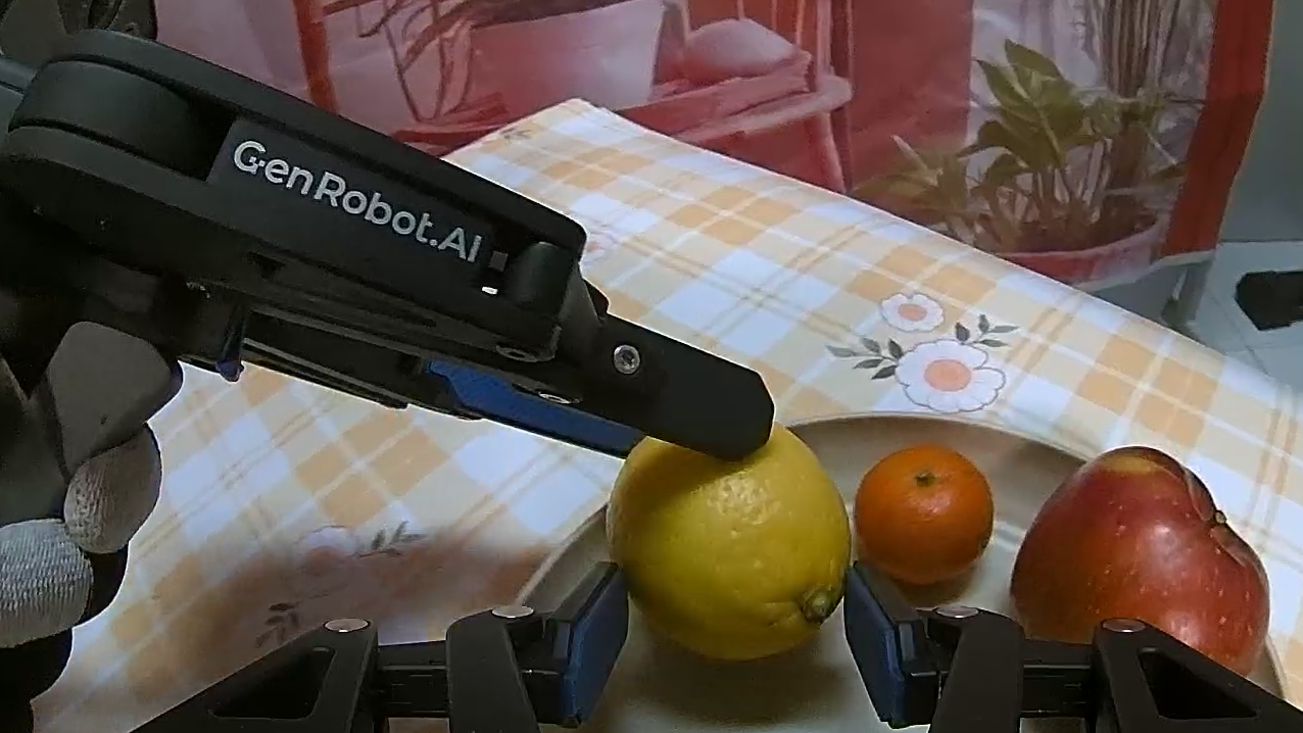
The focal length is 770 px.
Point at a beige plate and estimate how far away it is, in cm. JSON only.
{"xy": [677, 719], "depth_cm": 18.1}
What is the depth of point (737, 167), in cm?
42.2
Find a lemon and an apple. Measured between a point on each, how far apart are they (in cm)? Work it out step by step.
Lemon: at (733, 557), depth ≈ 13.4 cm
Apple: at (1130, 539), depth ≈ 14.3 cm
Difference across the image ≈ 8.3 cm
Depth difference = 14.3 − 13.4 = 0.9 cm
Total distance = √(difference across the image² + depth difference²) = √(8.3² + 0.9²) = 8.3 cm
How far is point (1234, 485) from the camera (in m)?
0.220
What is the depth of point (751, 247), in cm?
34.2
